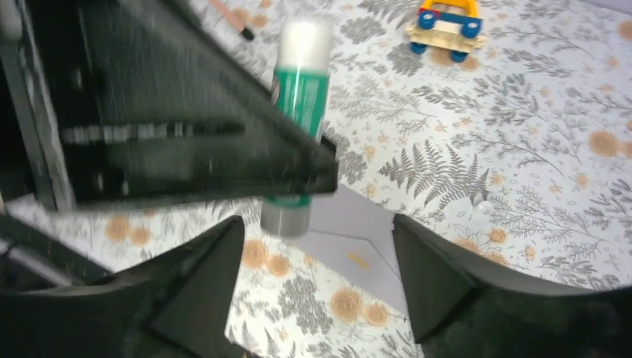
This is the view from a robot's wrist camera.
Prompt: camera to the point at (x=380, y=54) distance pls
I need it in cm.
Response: About 52.6 centimetres.

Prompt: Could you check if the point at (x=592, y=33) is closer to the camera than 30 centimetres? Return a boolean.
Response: false

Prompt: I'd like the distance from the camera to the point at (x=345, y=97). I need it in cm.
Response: It's about 51.1 centimetres away.

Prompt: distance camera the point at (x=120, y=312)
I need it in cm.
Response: It's 6.2 centimetres away.

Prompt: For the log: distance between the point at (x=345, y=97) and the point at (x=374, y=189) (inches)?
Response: About 6.1 inches, straight-line.

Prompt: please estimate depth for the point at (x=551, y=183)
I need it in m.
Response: 0.451 metres or so.

